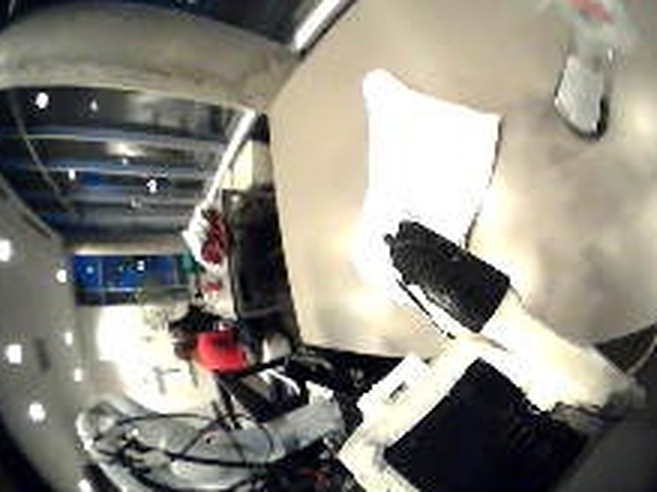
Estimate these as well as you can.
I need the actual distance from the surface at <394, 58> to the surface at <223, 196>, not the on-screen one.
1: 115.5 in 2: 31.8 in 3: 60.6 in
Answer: 3: 60.6 in
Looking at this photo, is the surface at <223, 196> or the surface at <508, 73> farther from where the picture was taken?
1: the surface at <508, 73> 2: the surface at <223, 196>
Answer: 2: the surface at <223, 196>
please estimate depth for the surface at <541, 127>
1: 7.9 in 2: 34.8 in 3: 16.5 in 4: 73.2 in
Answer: 1: 7.9 in
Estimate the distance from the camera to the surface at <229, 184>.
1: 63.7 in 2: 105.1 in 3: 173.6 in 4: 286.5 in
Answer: 2: 105.1 in
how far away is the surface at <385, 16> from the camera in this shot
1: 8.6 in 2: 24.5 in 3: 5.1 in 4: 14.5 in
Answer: 4: 14.5 in
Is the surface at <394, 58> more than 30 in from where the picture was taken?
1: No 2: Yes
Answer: 1: No
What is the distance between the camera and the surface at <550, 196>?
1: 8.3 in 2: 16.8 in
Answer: 1: 8.3 in
